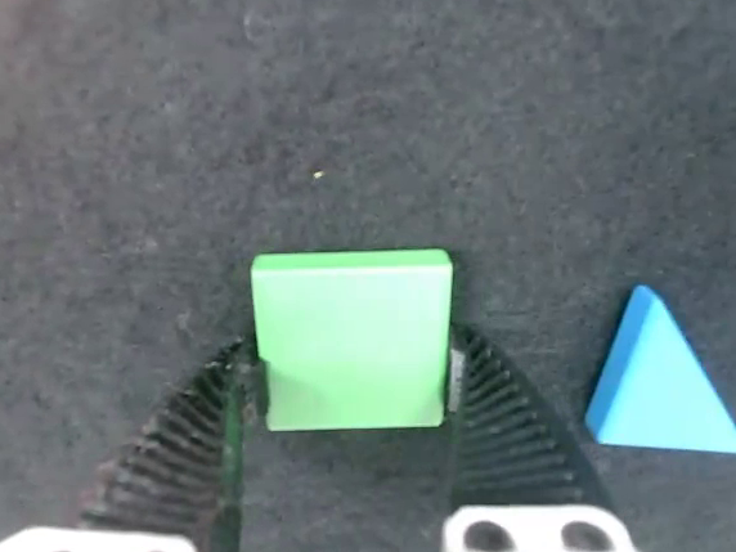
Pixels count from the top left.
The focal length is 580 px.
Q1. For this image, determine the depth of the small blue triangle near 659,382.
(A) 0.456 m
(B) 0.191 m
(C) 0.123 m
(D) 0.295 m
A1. (C) 0.123 m

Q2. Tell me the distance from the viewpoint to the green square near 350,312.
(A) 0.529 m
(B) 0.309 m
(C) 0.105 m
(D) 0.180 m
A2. (C) 0.105 m

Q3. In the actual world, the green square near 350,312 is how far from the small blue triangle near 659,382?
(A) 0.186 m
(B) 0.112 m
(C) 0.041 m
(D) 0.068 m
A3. (D) 0.068 m

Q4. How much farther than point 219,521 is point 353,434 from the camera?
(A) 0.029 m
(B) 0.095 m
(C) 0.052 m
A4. (C) 0.052 m

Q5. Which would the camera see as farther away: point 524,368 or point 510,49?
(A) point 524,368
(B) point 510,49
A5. (A) point 524,368

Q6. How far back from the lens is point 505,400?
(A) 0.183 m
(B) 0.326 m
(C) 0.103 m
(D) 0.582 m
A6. (C) 0.103 m

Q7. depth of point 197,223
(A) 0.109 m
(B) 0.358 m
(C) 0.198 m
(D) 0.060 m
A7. (A) 0.109 m

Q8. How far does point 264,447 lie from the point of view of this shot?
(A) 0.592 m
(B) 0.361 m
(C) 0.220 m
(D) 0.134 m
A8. (D) 0.134 m

